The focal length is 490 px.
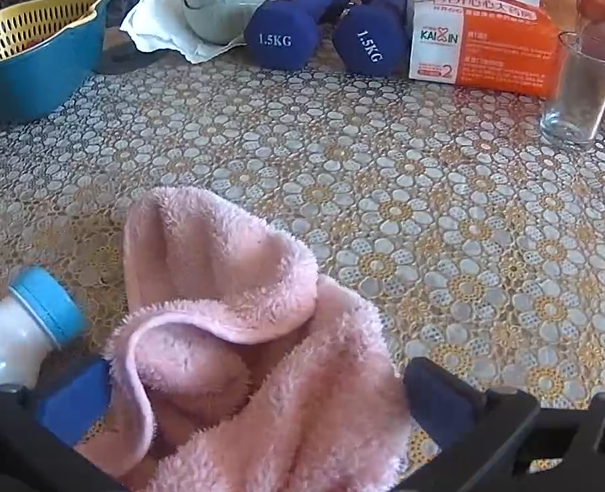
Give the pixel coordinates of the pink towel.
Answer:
(252,378)

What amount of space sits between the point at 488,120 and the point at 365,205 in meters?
0.151

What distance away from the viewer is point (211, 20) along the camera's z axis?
1.413 ft

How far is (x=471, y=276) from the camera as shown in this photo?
255 millimetres

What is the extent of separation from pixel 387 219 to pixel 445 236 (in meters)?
0.036

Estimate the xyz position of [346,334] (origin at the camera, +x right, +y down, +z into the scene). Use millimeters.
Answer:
(13, 25, 137)

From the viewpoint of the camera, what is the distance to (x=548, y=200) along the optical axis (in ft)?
0.977

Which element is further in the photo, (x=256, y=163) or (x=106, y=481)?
(x=256, y=163)

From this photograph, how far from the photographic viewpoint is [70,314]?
20.4 centimetres

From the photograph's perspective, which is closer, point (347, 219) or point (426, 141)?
point (347, 219)

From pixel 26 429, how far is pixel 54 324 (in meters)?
0.146

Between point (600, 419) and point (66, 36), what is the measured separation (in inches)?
16.27

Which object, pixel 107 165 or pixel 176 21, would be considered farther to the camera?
pixel 176 21

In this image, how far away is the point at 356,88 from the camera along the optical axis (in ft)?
1.305

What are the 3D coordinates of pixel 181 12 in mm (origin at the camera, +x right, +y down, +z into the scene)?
(-124, -247, 471)

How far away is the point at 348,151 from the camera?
0.334 meters

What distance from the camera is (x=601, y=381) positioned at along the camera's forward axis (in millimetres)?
206

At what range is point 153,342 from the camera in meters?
0.125
